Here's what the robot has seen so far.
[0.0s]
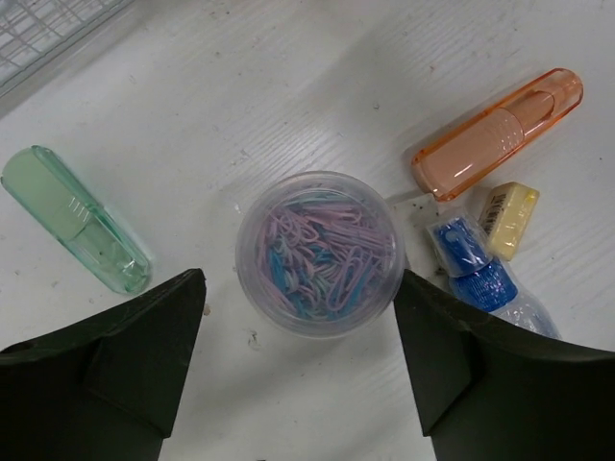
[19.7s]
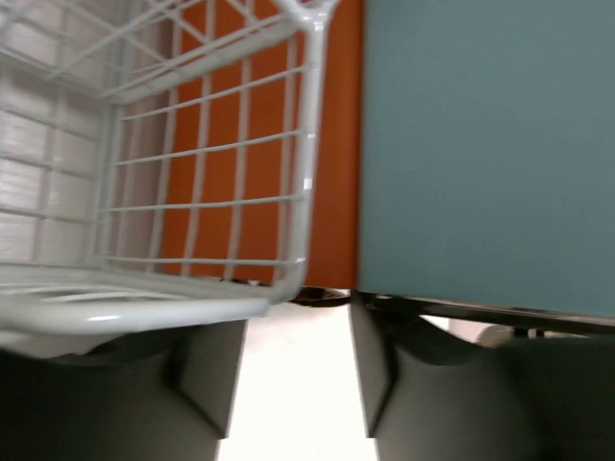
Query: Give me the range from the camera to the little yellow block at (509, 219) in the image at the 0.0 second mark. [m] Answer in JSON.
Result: {"result_m": 0.158}
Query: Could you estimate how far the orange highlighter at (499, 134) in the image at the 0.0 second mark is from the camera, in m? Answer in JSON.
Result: {"result_m": 0.167}
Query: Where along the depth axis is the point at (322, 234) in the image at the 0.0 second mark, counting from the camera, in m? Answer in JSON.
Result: {"result_m": 0.135}
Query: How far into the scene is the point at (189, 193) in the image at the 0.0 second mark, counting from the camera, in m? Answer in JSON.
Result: {"result_m": 0.186}
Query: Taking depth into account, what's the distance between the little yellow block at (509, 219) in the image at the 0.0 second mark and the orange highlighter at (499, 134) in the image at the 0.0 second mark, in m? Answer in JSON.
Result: {"result_m": 0.040}
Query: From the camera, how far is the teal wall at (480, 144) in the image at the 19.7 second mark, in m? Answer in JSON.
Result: {"result_m": 0.070}
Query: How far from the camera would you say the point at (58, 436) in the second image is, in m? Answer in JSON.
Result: {"result_m": 0.047}
